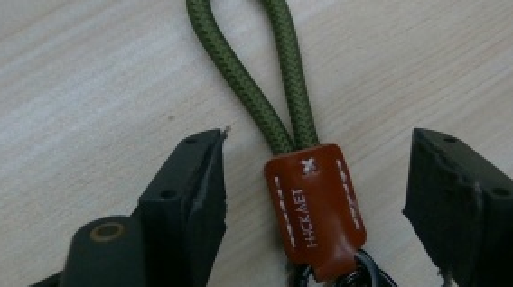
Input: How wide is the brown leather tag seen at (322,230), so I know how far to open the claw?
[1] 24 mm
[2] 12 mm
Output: 1
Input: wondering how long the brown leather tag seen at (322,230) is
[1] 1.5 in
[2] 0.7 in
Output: 1
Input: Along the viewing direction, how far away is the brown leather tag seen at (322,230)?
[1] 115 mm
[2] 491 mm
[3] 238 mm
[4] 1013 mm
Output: 1
